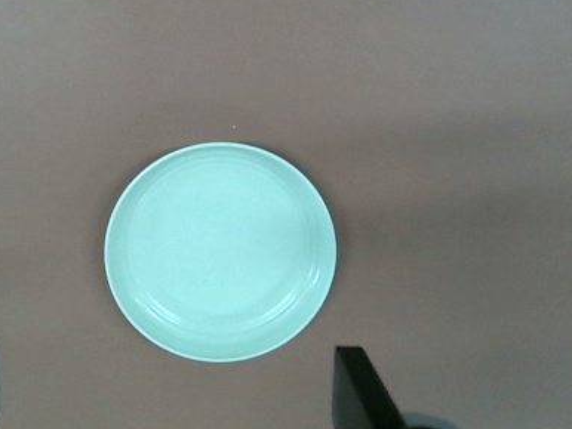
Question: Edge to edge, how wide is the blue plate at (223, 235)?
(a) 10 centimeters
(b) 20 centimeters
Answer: b

